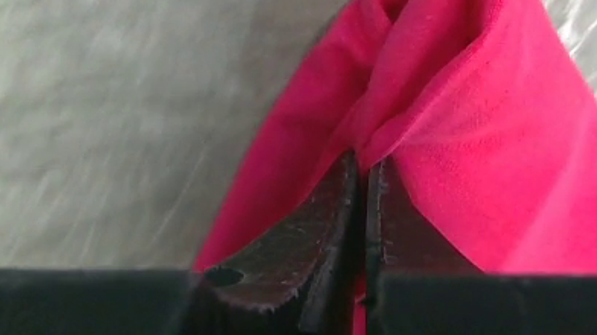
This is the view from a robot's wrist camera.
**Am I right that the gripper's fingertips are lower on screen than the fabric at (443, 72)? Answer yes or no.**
yes

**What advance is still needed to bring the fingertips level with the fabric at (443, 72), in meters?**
about 0.019 m

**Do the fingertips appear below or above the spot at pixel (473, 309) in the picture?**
above

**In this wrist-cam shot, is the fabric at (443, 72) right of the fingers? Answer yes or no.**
yes

